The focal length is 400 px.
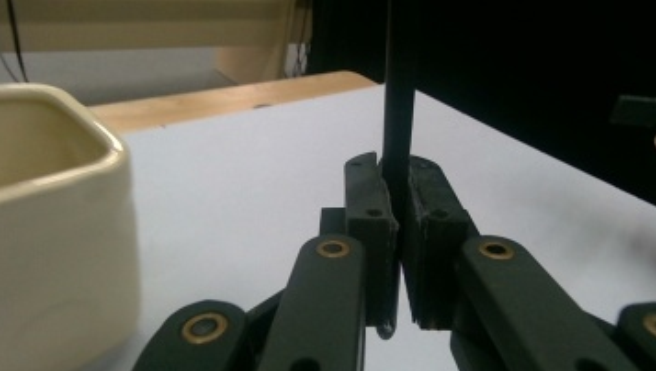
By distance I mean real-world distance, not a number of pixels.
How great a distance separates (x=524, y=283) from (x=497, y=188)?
0.382 metres

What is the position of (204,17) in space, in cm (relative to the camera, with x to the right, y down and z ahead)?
(-48.8, -67.0, 160.8)

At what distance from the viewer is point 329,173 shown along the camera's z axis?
0.380 metres

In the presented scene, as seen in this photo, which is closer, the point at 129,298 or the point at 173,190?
the point at 129,298

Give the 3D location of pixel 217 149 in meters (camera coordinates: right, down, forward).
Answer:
(-0.102, -0.033, 0.377)

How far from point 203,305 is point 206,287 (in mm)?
195

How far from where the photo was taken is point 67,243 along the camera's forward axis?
0.147m

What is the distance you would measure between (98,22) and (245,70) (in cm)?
89.5

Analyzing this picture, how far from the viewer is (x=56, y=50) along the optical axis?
1337 millimetres

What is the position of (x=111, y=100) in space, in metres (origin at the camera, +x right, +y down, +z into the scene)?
(-0.996, -0.394, 1.882)

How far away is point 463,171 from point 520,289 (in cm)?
38.9

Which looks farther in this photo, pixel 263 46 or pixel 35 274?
pixel 263 46

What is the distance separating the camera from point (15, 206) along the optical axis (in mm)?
128

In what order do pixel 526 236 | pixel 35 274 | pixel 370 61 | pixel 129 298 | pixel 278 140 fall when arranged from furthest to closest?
1. pixel 370 61
2. pixel 278 140
3. pixel 526 236
4. pixel 129 298
5. pixel 35 274

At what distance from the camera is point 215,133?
40.1cm

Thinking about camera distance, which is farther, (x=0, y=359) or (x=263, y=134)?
(x=263, y=134)

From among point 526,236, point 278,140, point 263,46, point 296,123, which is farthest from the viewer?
point 263,46

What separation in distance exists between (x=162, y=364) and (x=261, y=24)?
1.915 m

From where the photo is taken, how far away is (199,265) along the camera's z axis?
0.854 feet

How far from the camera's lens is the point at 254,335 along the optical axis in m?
0.065

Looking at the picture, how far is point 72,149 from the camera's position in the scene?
0.193 m

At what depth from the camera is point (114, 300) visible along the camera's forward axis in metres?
0.181

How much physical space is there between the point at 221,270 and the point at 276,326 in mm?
215
